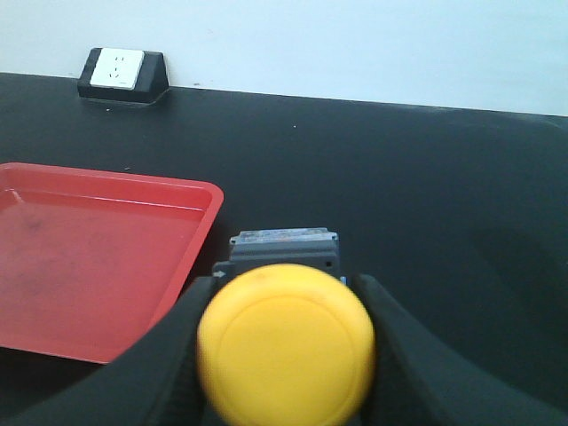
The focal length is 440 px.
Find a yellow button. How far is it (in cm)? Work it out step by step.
Location: (287, 336)
Endpoints: (198, 345), (374, 345)
Apparent size = 374 − 198 = 176 px
Physical size ≈ 3.6 cm
Depth = focal length × physical size / apparent size = 440 × 3.6 / 176 = 9.0 cm
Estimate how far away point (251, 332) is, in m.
0.088
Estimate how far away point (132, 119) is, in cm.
78.1
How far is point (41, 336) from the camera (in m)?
0.410
